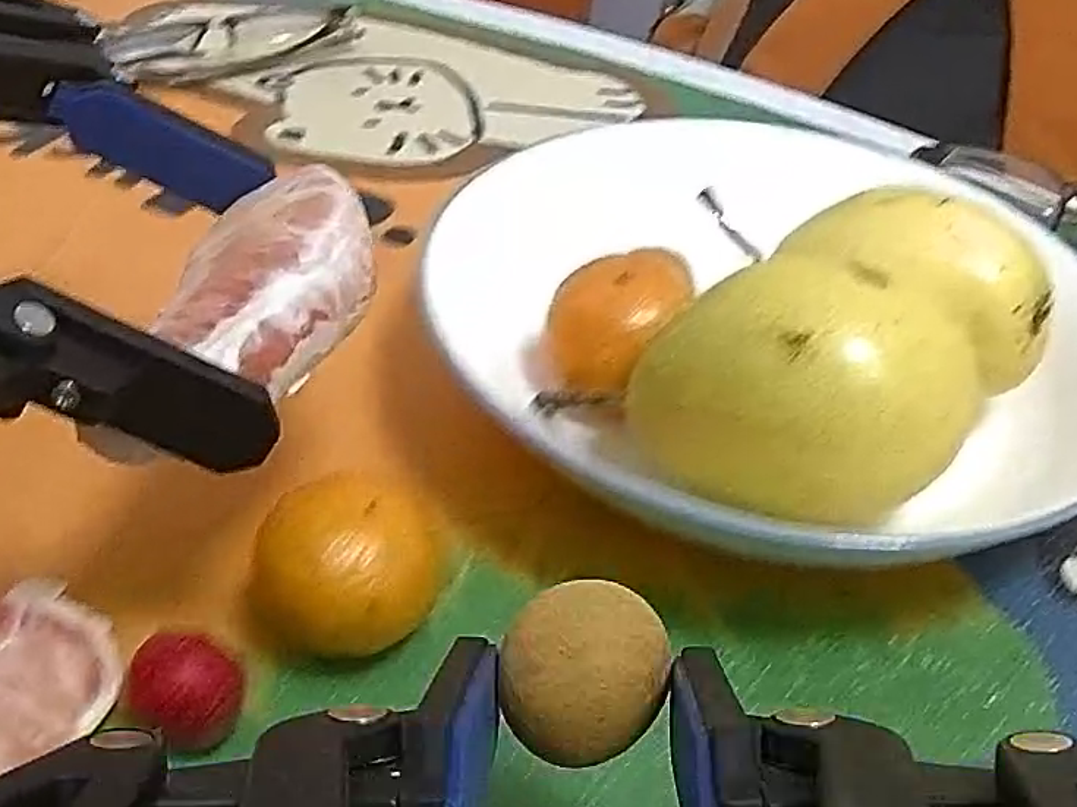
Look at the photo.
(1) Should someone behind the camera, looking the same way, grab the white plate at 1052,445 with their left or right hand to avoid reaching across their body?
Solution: Right
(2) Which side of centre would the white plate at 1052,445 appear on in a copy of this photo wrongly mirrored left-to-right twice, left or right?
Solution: Right
